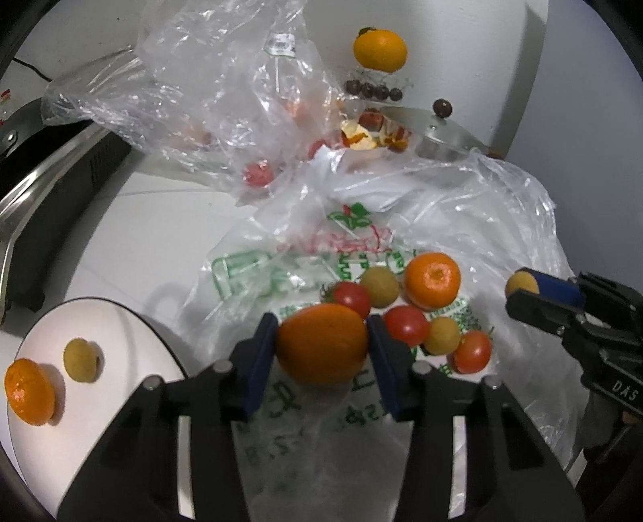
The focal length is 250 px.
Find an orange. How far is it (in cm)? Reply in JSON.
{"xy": [322, 343], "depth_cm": 9.8}
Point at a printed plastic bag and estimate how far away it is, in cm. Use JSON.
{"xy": [318, 453], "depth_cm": 9.6}
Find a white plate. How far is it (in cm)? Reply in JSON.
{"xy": [141, 347], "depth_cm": 9.8}
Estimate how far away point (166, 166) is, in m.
0.26
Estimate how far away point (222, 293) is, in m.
0.14
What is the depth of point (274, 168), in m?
0.22
